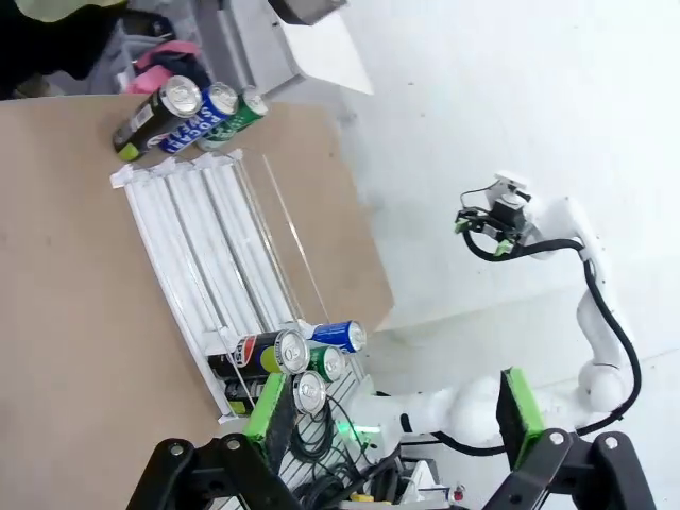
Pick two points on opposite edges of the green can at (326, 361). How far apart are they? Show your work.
True size: about 4.8 cm
Edges: (326, 346), (326, 381)
Apparent size = 381 - 346 = 35 px
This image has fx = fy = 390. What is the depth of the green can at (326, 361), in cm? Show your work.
Depth = focal length * true size / apparent size = 390 * 4.8 / 35 = 53.5 cm
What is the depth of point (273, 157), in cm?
75.5
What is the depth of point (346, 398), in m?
1.00
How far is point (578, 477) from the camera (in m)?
0.08
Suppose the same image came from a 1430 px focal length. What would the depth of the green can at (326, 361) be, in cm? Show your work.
Depth = focal length * true size / apparent size = 1430 * 4.8 / 35 = 196.1 cm
